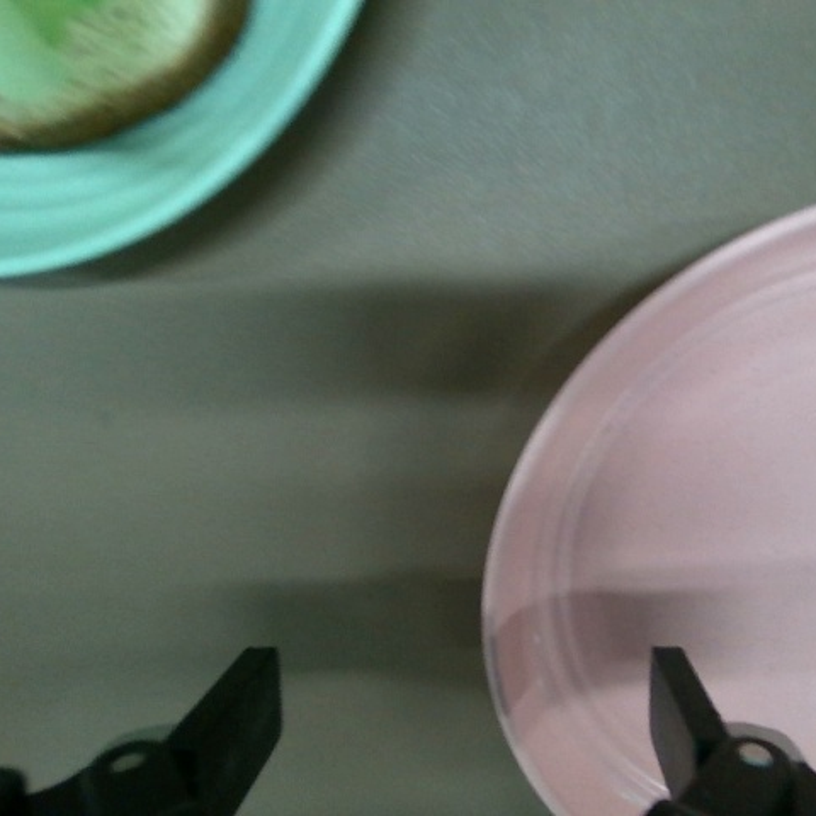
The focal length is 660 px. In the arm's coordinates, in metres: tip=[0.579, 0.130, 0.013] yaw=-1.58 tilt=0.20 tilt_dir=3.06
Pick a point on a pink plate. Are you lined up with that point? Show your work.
Pink plate: pixel (782, 483)
Spot straight below the gripper: (470, 619)
Error right in the image ≈ 0.083 m
Error up in the image ≈ 0.039 m
Image right, in the arm's axes = (cos(yaw), sin(yaw)) = (cos(-1.58), sin(-1.58)) = (-0.009, -1.000)
Image up, in the arm's axes = (-sin(yaw), cos(yaw)) = (1.000, -0.009)
Move = error right · image right + error up · image up = 0.083 · (-0.009, -1.000) + 0.039 · (1.000, -0.009) = (0.038, -0.083) m
Target = tip + move = (0.579, 0.130) + (0.038, -0.083) = (0.617, 0.047) m
Length of the move = √(0.038² + (-0.083)²) = 0.091 m
Lined up (within 0.02 m)? 0.091 ≥ 0.02, so no
